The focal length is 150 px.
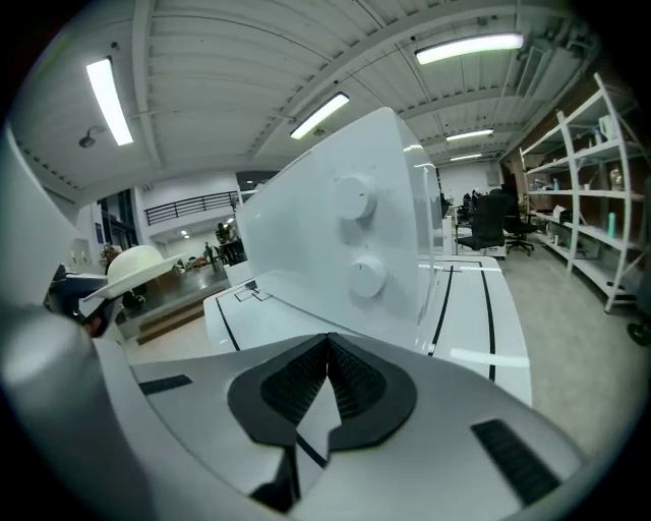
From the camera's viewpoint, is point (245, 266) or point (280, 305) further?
point (245, 266)

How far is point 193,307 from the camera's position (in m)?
2.066

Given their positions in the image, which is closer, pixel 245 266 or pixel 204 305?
pixel 204 305

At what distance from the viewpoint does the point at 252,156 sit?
2752 millimetres

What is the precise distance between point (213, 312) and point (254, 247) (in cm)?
21.8

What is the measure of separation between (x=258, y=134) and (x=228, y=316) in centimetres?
343.6

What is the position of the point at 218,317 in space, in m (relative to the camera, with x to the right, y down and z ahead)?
(-0.275, 0.135, 0.315)

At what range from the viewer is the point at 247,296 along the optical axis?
1.370ft

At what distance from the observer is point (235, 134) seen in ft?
6.590

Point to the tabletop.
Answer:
(464, 295)

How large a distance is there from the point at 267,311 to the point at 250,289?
20.6 centimetres

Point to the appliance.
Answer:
(351, 197)

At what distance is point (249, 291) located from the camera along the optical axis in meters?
0.456

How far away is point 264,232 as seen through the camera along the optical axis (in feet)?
0.969

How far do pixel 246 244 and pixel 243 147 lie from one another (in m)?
3.523

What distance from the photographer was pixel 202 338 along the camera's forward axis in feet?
4.709

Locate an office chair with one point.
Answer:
(498, 219)

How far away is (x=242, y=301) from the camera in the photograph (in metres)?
0.388

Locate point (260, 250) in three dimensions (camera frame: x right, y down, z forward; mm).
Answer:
(-162, -29, 338)
